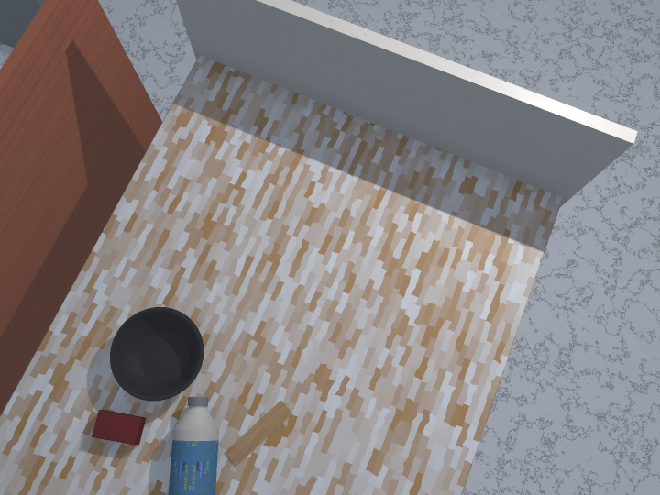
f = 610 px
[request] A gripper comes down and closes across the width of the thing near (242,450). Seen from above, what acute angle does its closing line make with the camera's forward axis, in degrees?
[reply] 43°
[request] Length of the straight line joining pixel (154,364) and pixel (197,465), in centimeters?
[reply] 18.0cm
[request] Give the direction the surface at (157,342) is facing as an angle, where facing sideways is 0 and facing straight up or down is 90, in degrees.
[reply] 90°
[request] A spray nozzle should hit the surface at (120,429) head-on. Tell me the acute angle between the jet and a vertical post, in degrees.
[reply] 0°
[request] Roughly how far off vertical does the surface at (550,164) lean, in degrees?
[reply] 0°
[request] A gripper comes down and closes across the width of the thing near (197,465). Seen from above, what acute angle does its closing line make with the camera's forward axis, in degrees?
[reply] 89°
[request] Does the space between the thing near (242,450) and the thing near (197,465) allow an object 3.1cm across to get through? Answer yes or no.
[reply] no
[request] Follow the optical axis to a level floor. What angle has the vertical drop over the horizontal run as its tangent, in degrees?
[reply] 75°
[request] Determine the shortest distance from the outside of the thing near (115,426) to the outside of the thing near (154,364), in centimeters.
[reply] 3.0cm
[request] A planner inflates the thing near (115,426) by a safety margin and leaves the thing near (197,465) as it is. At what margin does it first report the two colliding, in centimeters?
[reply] 5.3cm
